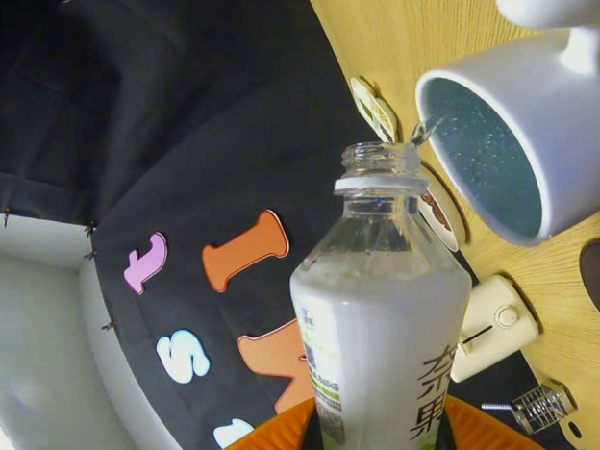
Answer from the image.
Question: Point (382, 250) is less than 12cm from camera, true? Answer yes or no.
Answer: Yes

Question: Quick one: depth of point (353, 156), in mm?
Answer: Around 100mm.

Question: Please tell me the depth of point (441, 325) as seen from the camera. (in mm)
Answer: It's 78mm away.

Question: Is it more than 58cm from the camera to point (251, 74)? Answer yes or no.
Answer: Yes

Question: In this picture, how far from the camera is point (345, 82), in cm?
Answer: About 93.4cm.

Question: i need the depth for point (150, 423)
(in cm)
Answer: 131.2cm or so.

